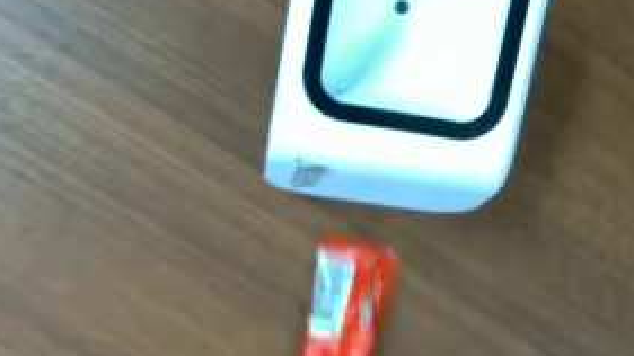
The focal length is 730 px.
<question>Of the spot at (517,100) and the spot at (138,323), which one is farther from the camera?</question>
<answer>spot at (138,323)</answer>
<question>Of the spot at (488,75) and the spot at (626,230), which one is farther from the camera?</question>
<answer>spot at (626,230)</answer>
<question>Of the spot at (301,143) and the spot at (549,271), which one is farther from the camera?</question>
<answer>spot at (549,271)</answer>
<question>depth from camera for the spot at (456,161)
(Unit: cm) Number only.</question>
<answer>26.0</answer>
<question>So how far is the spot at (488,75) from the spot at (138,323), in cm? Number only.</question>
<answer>17.2</answer>
